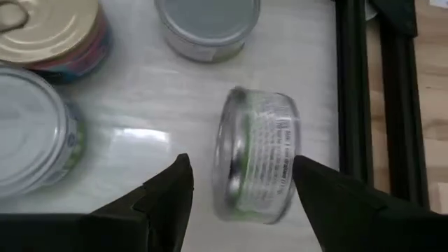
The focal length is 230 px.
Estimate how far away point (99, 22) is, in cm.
15.3
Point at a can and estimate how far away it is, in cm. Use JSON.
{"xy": [43, 135], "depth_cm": 14.4}
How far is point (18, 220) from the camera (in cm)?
3.5
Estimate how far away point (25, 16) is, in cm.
14.5
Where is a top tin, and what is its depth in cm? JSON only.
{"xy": [57, 29], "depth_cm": 14.5}
